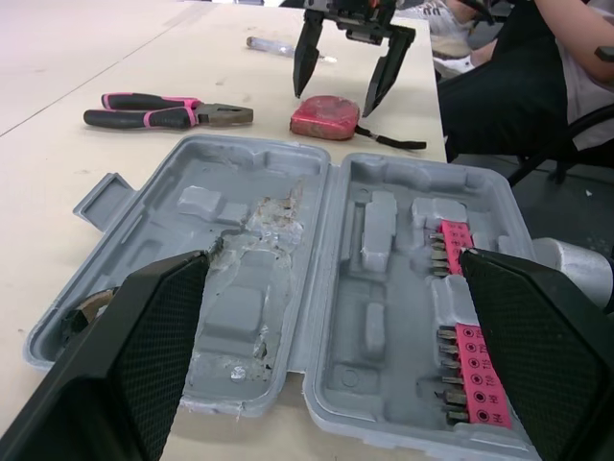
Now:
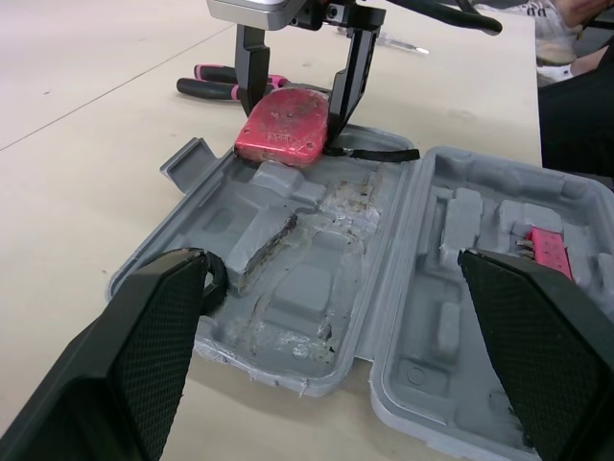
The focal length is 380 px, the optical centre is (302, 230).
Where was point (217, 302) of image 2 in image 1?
hidden
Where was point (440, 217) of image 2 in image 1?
[360, 221]
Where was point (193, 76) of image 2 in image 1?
[101, 106]
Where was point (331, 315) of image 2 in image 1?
[265, 333]
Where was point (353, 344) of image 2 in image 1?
[285, 358]
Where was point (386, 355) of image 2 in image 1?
[317, 364]
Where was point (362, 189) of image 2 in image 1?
[285, 203]
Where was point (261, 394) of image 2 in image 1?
[202, 424]
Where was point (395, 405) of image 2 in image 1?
[329, 411]
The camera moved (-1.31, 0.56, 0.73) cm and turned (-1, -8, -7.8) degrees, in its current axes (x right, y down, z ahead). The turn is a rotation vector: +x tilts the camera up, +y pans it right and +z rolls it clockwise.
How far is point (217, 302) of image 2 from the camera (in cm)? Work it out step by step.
Match in image 1: hidden, so can't triangulate
Depth ≈ 18.7 cm
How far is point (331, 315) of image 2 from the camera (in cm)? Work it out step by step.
Match in image 1: (265, 333)
Lens distortion: small
Without the rotation = (265, 333) rotated by (1, 8, 7.8) degrees = (305, 323)
Disparity in x = 305 − 331 = -26 px
Pixels from centre = 305 − 302 = 3 px
Depth = (focal length × move right − pixels from centre × move ahead) ÷ disparity = (380 × (-1.31) − 3 × 0.73) ÷ (-26) = (-497.8 − 2.19) ÷ (-26) = -499.99 ÷ (-26) = 19.2 cm
